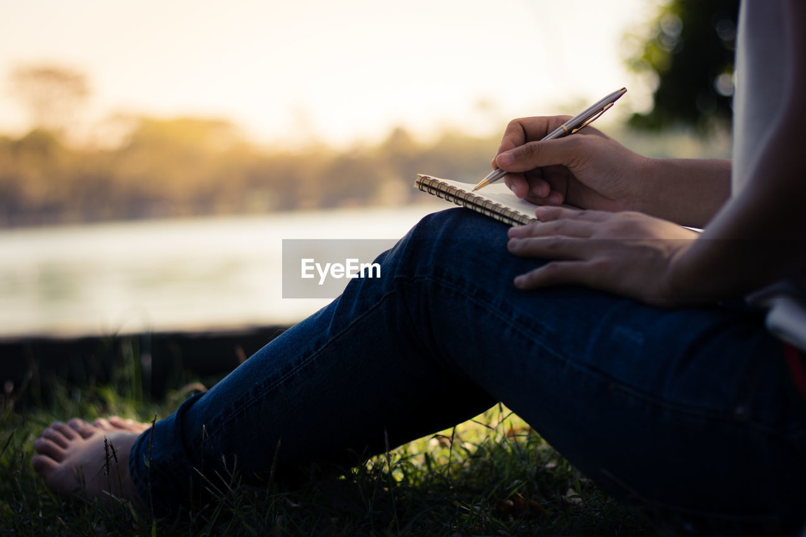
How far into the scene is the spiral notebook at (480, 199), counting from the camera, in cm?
Maybe 55cm.
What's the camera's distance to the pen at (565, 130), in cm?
Maybe 64cm.
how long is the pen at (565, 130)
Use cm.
It's about 14cm long.
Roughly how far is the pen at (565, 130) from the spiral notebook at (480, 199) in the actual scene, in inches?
About 5in apart.
